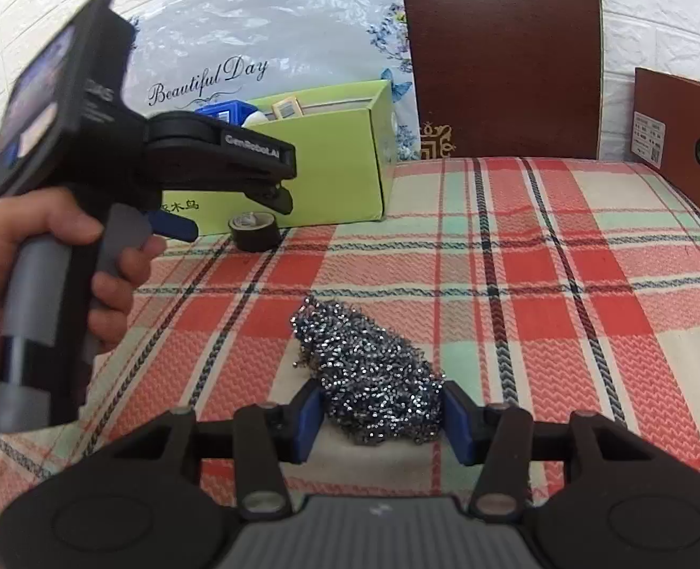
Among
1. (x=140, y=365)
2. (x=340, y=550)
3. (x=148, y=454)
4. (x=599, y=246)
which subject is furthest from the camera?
(x=599, y=246)

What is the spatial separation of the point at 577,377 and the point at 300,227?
0.235 m

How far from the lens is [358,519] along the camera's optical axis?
2.08 inches

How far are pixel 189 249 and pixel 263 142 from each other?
0.543ft

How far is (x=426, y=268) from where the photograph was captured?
0.829ft

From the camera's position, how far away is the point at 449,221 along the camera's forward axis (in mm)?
295

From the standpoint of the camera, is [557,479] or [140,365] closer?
[557,479]

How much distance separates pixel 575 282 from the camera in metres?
0.216

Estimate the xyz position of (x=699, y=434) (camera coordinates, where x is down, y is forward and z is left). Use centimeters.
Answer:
(6.8, 11.7, -15.7)

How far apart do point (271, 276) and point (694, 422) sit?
0.268 m

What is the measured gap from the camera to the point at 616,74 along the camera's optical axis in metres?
0.336

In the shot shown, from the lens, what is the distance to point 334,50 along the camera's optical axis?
14.63 inches

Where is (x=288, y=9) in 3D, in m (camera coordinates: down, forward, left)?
(-0.296, 0.351, 0.072)

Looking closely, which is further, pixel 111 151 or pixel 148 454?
pixel 111 151

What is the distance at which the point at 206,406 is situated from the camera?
185 mm

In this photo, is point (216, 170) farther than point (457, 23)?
No

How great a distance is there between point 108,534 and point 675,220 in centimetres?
37.4

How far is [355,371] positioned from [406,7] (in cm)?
37.4

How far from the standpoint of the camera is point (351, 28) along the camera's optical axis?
13.95 inches

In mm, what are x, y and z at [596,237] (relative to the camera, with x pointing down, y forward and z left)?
(-35, 247, -178)

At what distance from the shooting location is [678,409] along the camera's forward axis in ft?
0.430

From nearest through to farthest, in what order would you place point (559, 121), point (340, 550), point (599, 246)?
1. point (340, 550)
2. point (599, 246)
3. point (559, 121)

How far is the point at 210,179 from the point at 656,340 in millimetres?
256
